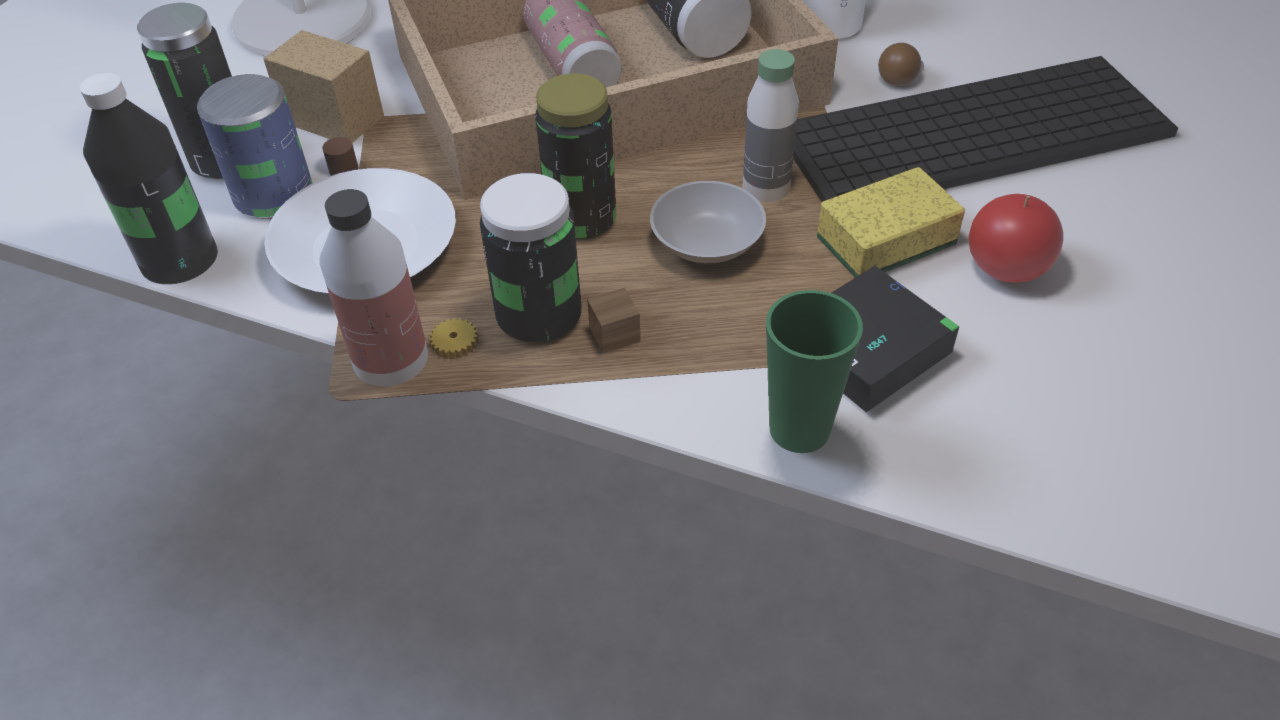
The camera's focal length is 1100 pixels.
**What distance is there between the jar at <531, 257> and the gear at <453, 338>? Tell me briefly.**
11.6 cm

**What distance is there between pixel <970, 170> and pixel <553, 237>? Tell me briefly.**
42.1 cm

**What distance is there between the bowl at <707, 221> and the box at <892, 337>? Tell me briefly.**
21.9 cm

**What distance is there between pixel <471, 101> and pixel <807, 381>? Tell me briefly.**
54.5 cm

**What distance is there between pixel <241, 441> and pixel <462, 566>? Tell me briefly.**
49.0 cm

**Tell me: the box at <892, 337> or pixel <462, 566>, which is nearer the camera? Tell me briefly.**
The nearer one is the box at <892, 337>.

